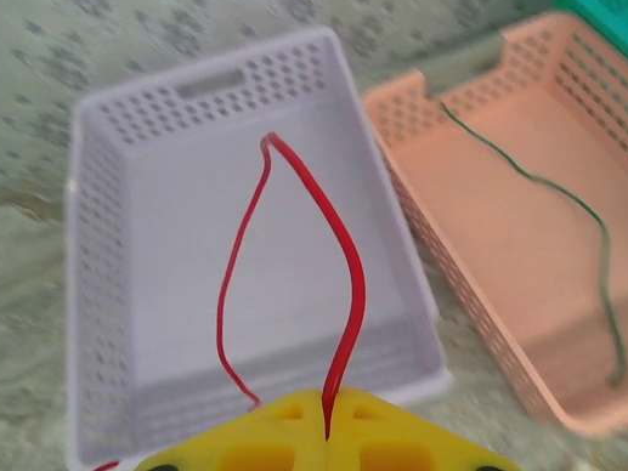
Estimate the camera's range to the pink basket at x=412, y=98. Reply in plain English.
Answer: Along the camera's viewing axis, the pink basket at x=412, y=98 is 16.3 inches out.
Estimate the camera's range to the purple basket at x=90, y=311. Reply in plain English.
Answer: Along the camera's viewing axis, the purple basket at x=90, y=311 is 14.5 inches out.
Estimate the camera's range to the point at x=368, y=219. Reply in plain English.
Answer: Along the camera's viewing axis, the point at x=368, y=219 is 17.0 inches out.
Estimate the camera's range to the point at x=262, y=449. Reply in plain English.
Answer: Along the camera's viewing axis, the point at x=262, y=449 is 2.8 inches out.
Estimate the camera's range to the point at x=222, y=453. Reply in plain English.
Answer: Along the camera's viewing axis, the point at x=222, y=453 is 2.7 inches out.
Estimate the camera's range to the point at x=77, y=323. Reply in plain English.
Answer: Along the camera's viewing axis, the point at x=77, y=323 is 13.7 inches out.
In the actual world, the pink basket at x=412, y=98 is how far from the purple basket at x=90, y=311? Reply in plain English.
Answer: The distance from the pink basket at x=412, y=98 to the purple basket at x=90, y=311 is 12.5 inches.
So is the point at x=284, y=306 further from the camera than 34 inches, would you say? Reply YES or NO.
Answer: NO.
